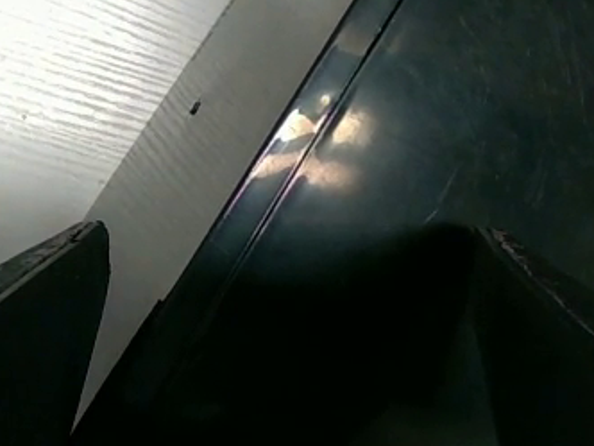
- The surface at (441, 72): how much farther than the surface at (45, 276)?
- 1.0 in
- The surface at (591, 165): how much farther than the surface at (369, 33)?
- 0.9 in
- The surface at (308, 271): how much farther than the surface at (22, 411)?
- 1.1 in
- the camera and the surface at (356, 72) more than 12 in apart?
- No
- Now find how far the surface at (369, 33) is from the surface at (356, 72).
- 0.3 in
- Find the real distance, not the image one, between the surface at (308, 271) and the surface at (45, 276).
- 1.9 in
